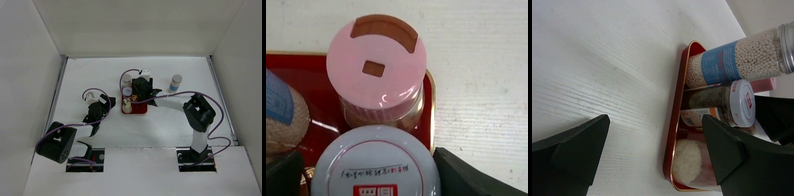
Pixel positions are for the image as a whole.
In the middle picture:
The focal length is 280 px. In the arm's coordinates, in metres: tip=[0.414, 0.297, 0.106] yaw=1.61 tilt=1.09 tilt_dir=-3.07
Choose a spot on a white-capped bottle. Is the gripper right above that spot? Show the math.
White-capped bottle: pixel (375, 191)
Spot straight below the gripper: (367, 155)
Offset right in the picture: about 0.006 m
Offset up in the picture: about -0.018 m
Picture right, in the arm's axes = (cos(yaw), sin(yaw)) = (cos(1.61), sin(1.61)) = (-0.039, 0.999)
Picture up, in the arm's axes = (-sin(yaw), cos(yaw)) = (-0.999, -0.039)
Move = offset right * picture right + offset up * picture up = 0.006 * (-0.039, 0.999) + (-0.018) * (-0.999, -0.039) = (0.018, 0.007) m
New position = tip + move = (0.414, 0.297) + (0.018, 0.007) = (0.432, 0.304) m
Length of the move = sqrt(0.018^2 + 0.007^2) = 0.019 m
Lined up (within 0.02 m)? 0.019 < 0.02, so yes
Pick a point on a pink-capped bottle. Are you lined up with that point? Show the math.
Pink-capped bottle: pixel (375, 65)
Spot straight below the gripper: (367, 155)
Offset right in the picture: about 0.007 m
Offset up in the picture: about 0.038 m
Picture right, in the arm's axes = (cos(yaw), sin(yaw)) = (cos(1.61), sin(1.61)) = (-0.039, 0.999)
Picture up, in the arm's axes = (-sin(yaw), cos(yaw)) = (-0.999, -0.039)
Move = offset right * picture right + offset up * picture up = 0.007 * (-0.039, 0.999) + 0.038 * (-0.999, -0.039) = (-0.038, 0.006) m
New position = tip + move = (0.414, 0.297) + (-0.038, 0.006) = (0.376, 0.303) m
Length of the move = sqrt((-0.038)^2 + 0.006^2) = 0.038 m
Lined up (within 0.02 m)? 0.038 >= 0.02, so no
